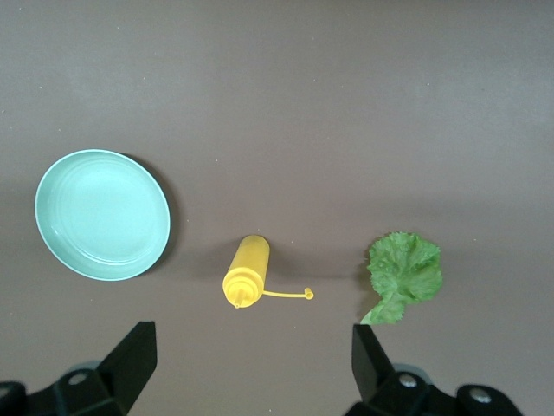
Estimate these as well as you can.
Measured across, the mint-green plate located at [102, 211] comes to 198 millimeters.
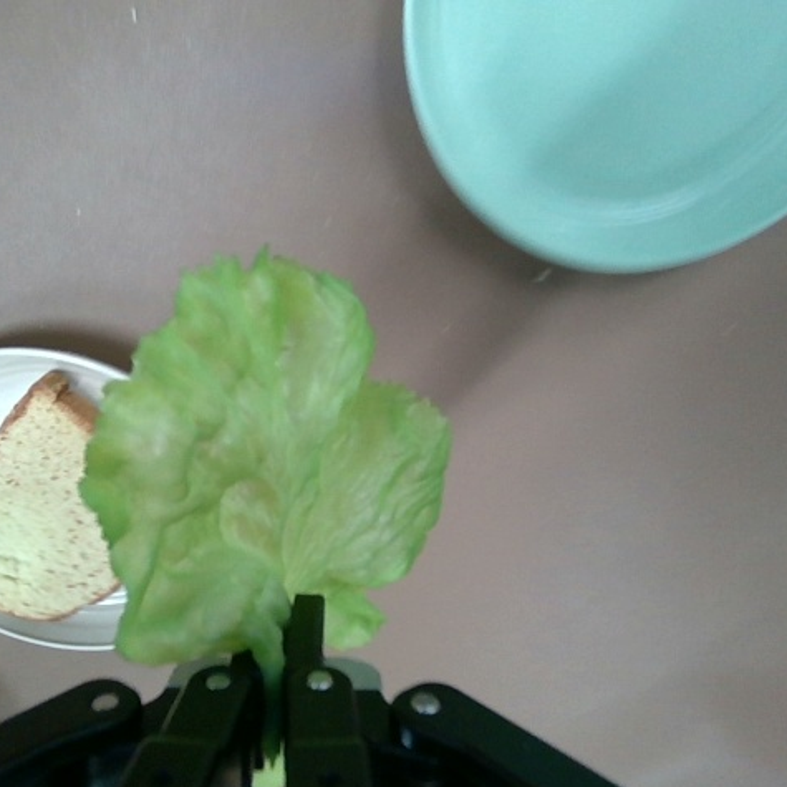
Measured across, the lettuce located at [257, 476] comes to 83 millimeters.
